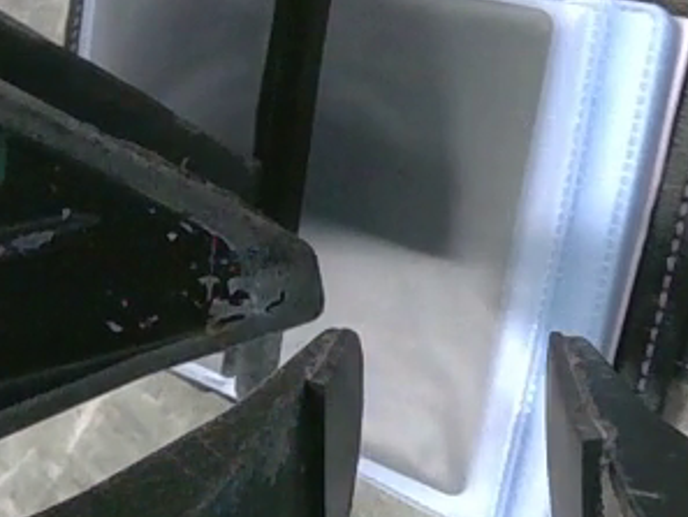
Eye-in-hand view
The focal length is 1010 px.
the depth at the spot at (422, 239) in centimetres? Approx. 17.9 centimeters.
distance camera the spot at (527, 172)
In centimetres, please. Approx. 16.3 centimeters.
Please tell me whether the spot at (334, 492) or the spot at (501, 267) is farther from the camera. The spot at (501, 267).
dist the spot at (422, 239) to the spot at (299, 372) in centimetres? Approx. 5.6 centimeters.
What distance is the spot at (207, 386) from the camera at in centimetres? Approx. 23.6 centimeters.
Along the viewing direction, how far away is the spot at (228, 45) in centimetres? Approx. 20.6 centimeters.
